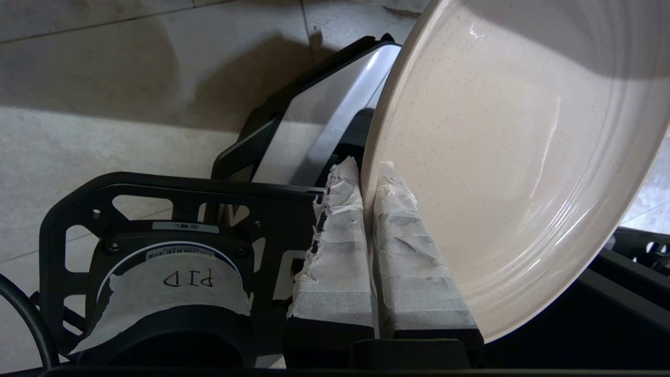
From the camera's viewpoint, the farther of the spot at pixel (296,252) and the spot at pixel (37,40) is the spot at pixel (37,40).
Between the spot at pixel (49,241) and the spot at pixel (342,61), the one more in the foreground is the spot at pixel (49,241).
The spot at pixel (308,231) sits 25.5 cm from the camera.
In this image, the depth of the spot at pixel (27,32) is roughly 49.4 cm.
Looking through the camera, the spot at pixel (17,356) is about 70.8 cm away.
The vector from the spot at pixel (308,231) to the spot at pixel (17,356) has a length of 84.7 cm.
